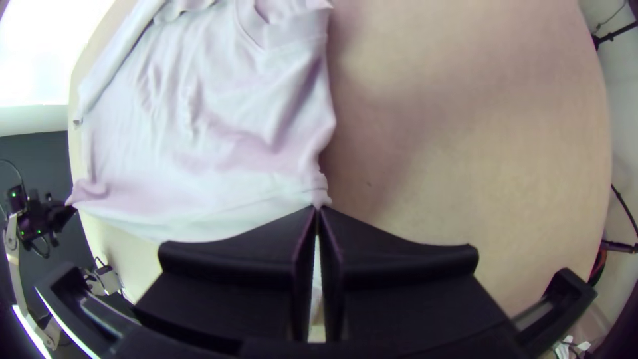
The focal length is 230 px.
Q: How far into the scene is pixel x=319, y=145, counting from the camera? Reply in plain English.
A: The camera is separated from pixel x=319, y=145 by 15.5 centimetres.
Q: Pixel x=178, y=21 and pixel x=296, y=167: which one is nearer to the camera? Reply in plain English.
A: Between pixel x=178, y=21 and pixel x=296, y=167, the one that comes first in depth is pixel x=296, y=167.
Q: Based on this photo, what's the distance between pixel x=194, y=151 and pixel x=178, y=21? Reply in plain English.
A: The distance separating pixel x=194, y=151 and pixel x=178, y=21 is roughly 16.1 centimetres.
Q: Distance from camera: which is greater, pixel x=411, y=52 or pixel x=194, y=151? Reply in plain English.
A: Comparing pixel x=411, y=52 with pixel x=194, y=151, the object at greater depth is pixel x=194, y=151.
Q: Give the 3D distance separating pixel x=319, y=145 and pixel x=284, y=233. Reply in plain English.
A: The 3D distance between pixel x=319, y=145 and pixel x=284, y=233 comes to 9.5 centimetres.
Q: Which is nearest the camera out of pixel x=207, y=182 and pixel x=284, y=233? Reply in plain English.
A: In the depth comparison of pixel x=207, y=182 and pixel x=284, y=233, the closer one is pixel x=284, y=233.
Q: Estimate how far pixel x=207, y=182 lies from pixel x=296, y=167 in the physical scene. Reply in plain English.
A: The Euclidean distance from pixel x=296, y=167 to pixel x=207, y=182 measures 9.1 centimetres.
